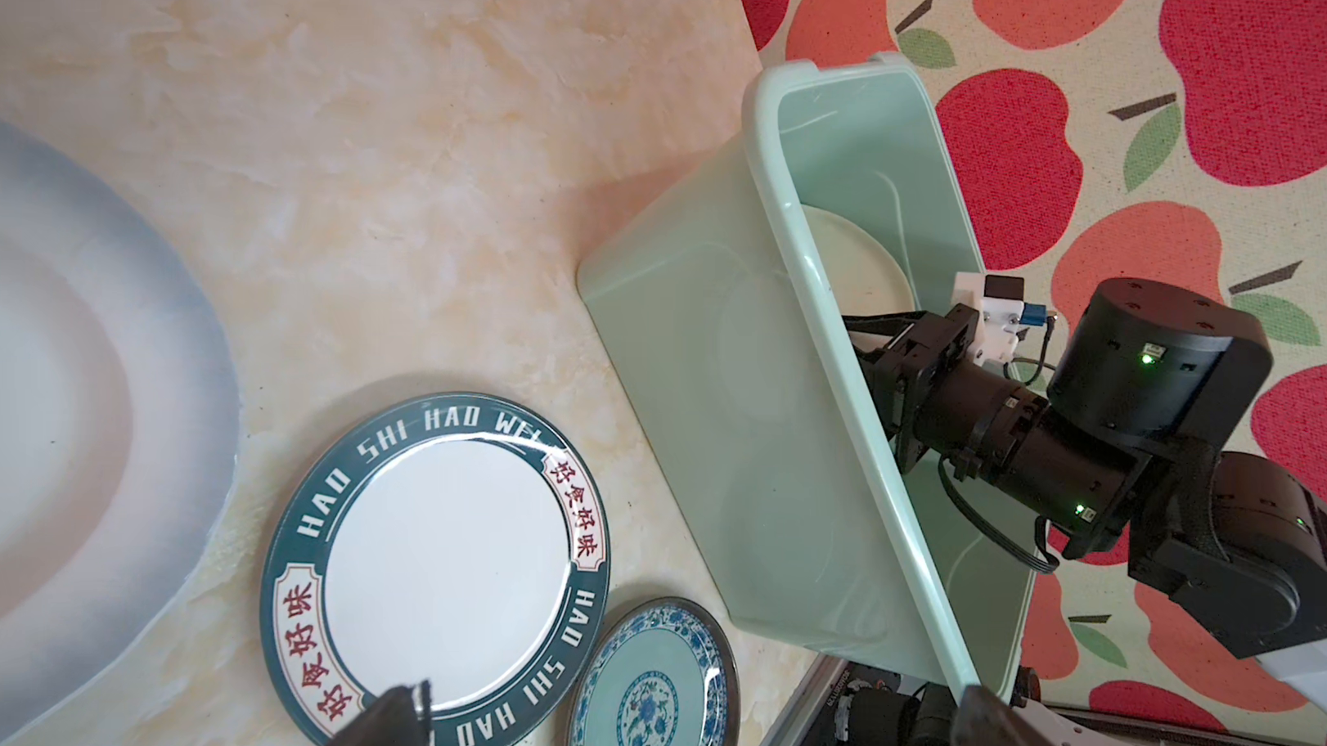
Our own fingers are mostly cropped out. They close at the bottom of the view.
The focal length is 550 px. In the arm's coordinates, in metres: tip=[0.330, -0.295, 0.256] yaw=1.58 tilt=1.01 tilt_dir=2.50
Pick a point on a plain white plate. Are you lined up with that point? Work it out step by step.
Plain white plate: at (74, 375)
Going straight down, the gripper lands at: (339, 617)
Gap right in the image ≈ -0.104 m
Gap up in the image ≈ 0.092 m
Image right, in the arm's axes = (cos(yaw), sin(yaw)) = (cos(1.58), sin(1.58)) = (-0.009, 1.000)
Image up, in the arm's axes = (-sin(yaw), cos(yaw)) = (-1.000, -0.009)
Move = gap right × image right + gap up × image up = -0.104 × (-0.009, 1.000) + 0.092 × (-1.000, -0.009) = (-0.091, -0.105) m
Goal = tip + move = (0.330, -0.295) + (-0.091, -0.105) = (0.239, -0.400) m
Distance to move = √((-0.091)² + (-0.105)²) = 0.139 m
Lined up (within 0.02 m)? 0.139 ≥ 0.02, so no
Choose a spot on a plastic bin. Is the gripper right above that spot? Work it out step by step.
Plastic bin: at (849, 563)
Going straight down, the gripper lands at: (339, 617)
Gap right in the image ≈ 0.228 m
Gap up in the image ≈ 0.022 m
Image right, in the arm's axes = (cos(yaw), sin(yaw)) = (cos(1.58), sin(1.58)) = (-0.009, 1.000)
Image up, in the arm's axes = (-sin(yaw), cos(yaw)) = (-1.000, -0.009)
Move = gap right × image right + gap up × image up = 0.228 × (-0.009, 1.000) + 0.022 × (-1.000, -0.009) = (-0.024, 0.228) m
Goal = tip + move = (0.330, -0.295) + (-0.024, 0.228) = (0.306, -0.067) m
Distance to move = √((-0.024)² + 0.228²) = 0.229 m
Lined up (within 0.02 m)? 0.229 ≥ 0.02, so no
